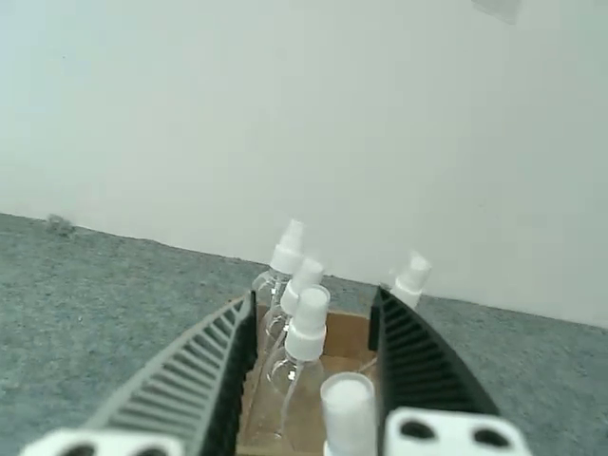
<question>Pixel (399,49) — depth? Roughly is fine.</question>
<answer>Approximately 43 centimetres</answer>
<question>I'm wondering how far pixel (25,130) is from pixel (185,169). Roughly is fine.</question>
<answer>Approximately 17 centimetres</answer>
<question>depth of pixel (25,130)
Roughly is fine.</question>
<answer>Approximately 47 centimetres</answer>
